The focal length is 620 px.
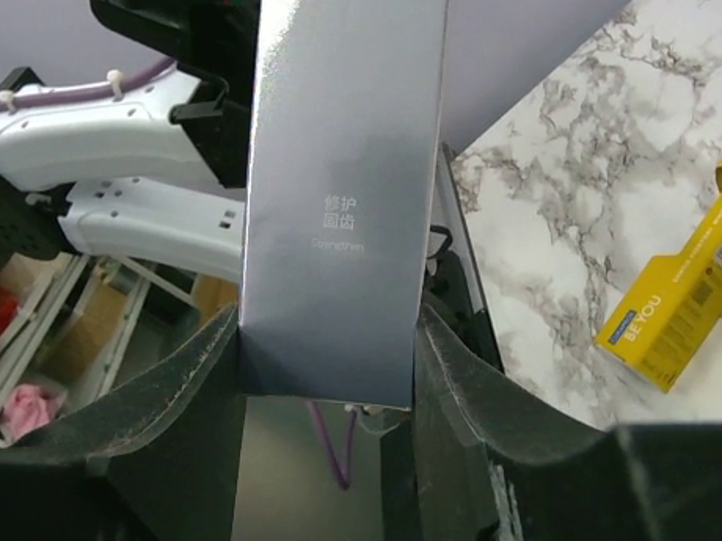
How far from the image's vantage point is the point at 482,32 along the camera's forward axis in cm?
63.6

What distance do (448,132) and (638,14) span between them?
9.10 inches

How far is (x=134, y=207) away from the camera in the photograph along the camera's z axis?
0.452 m

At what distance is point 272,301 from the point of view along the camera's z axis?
12.2cm

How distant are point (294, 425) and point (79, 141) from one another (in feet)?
1.204

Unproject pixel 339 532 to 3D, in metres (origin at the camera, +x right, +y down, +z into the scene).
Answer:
(-0.017, 0.205, 0.494)

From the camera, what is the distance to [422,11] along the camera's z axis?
0.114 metres

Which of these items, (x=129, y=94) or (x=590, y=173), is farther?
(x=590, y=173)

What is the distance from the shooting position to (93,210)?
1.475 ft

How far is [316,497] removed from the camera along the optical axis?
0.541 metres

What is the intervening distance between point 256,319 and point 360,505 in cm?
41.0

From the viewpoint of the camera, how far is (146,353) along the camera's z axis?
2.699m

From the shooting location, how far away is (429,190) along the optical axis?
0.119 m

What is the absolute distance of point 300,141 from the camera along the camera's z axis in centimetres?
11.7

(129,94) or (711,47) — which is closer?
(129,94)

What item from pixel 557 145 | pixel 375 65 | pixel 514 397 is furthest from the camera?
pixel 557 145

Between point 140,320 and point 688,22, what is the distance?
8.670ft

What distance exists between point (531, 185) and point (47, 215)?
402 mm

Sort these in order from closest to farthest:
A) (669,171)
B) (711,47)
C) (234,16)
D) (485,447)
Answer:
(485,447) < (234,16) < (669,171) < (711,47)

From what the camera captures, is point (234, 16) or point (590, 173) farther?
point (590, 173)

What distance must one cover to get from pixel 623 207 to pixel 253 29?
30.3cm

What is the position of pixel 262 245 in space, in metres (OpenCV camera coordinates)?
(-0.019, -0.005, 0.121)

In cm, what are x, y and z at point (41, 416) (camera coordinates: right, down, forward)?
(-103.9, 47.3, 200.6)
